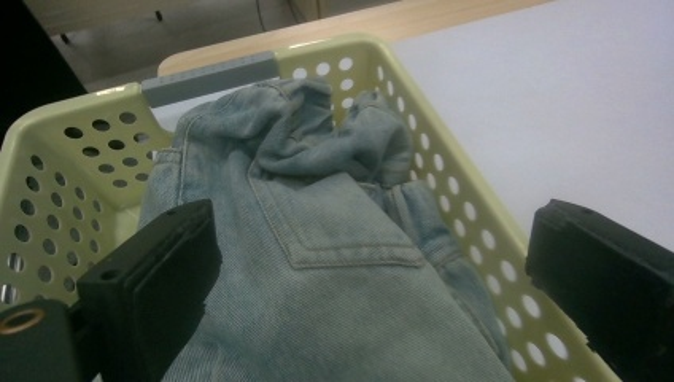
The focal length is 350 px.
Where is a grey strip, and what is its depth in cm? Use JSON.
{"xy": [209, 77], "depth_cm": 20.1}
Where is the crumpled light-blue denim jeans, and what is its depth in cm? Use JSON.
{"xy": [334, 231], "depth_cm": 14.5}
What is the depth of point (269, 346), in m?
0.133
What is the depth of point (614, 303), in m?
0.067
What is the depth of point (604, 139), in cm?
26.5
